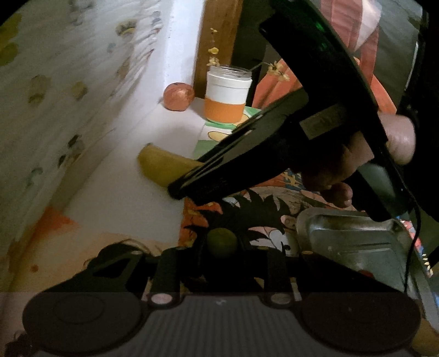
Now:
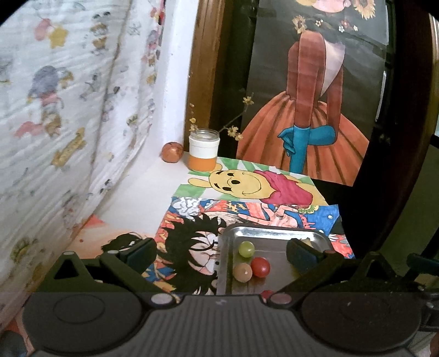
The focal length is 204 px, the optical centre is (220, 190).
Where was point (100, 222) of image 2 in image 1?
[66, 223]
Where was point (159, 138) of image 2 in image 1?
[159, 78]
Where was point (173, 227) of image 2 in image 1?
[206, 224]
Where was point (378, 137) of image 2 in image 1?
[405, 107]
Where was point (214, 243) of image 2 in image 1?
[284, 248]
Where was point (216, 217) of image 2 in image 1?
[271, 197]
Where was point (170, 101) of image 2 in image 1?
[177, 30]
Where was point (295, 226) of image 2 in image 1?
hidden
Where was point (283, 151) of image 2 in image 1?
hidden
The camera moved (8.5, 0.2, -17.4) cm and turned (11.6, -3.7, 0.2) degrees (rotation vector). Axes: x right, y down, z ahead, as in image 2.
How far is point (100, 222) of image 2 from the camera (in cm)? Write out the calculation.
In image 1: (66, 223)
Lens distortion: too large to triangulate
Depth by eye ≈ 32.1 cm
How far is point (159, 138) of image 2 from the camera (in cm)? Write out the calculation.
In image 1: (159, 78)
Lens distortion: too large to triangulate
Depth by eye ≈ 60.7 cm
